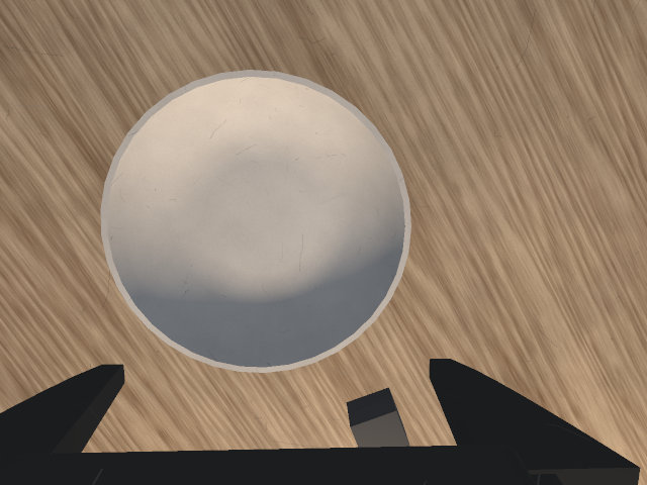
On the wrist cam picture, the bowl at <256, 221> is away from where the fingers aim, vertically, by 13 mm up.
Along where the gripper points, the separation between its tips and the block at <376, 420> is 127 mm.
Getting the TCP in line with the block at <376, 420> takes 44 mm to the right and 92 mm down.
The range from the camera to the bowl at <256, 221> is 302 mm.
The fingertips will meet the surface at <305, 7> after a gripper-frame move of 8 mm to the right, 120 mm up and 152 mm forward.
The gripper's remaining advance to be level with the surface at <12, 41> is 150 mm.
